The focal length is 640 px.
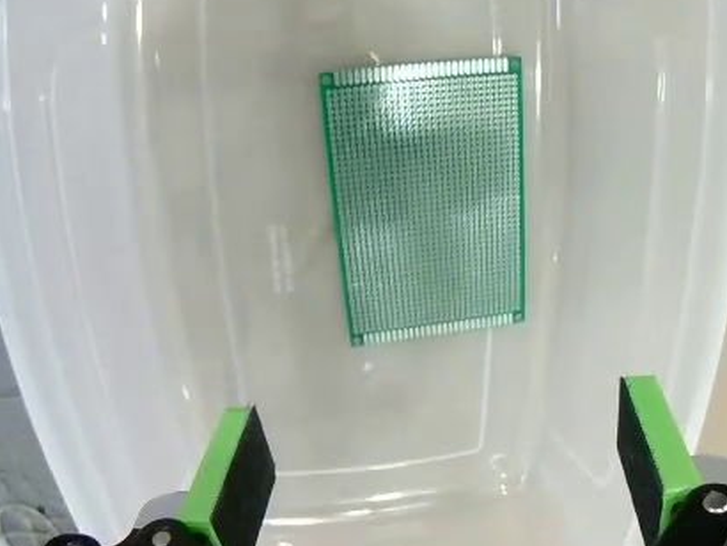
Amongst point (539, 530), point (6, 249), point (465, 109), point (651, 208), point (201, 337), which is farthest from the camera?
point (539, 530)

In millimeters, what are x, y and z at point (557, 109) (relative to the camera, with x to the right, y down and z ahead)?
(80, -68, 252)

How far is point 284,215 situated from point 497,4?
12.0 centimetres

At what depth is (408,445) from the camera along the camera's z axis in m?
0.312

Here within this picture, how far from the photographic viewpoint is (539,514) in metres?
0.322

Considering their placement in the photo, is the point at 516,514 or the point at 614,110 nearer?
the point at 614,110

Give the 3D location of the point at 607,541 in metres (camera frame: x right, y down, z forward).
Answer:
(0.105, 0.121, 0.254)

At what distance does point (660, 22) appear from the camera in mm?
182

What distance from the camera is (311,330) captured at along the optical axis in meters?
0.281

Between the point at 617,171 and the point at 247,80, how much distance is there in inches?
5.74

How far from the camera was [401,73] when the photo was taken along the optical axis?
0.240m

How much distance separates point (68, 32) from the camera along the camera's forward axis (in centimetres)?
17.2

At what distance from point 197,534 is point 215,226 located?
0.554 ft

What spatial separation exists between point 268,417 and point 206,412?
0.096 feet

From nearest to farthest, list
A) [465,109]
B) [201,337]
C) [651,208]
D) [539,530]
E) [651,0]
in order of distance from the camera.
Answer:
[651,0] → [651,208] → [465,109] → [201,337] → [539,530]

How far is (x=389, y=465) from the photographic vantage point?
1.034 feet

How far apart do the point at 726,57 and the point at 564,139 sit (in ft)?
0.338

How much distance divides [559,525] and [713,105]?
222mm

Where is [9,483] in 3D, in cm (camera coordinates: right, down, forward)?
(-85.5, 51.3, 133.3)

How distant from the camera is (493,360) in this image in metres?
0.296

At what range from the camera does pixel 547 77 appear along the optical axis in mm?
246

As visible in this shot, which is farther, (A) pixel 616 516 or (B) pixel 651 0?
(A) pixel 616 516

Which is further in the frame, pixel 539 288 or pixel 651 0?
pixel 539 288
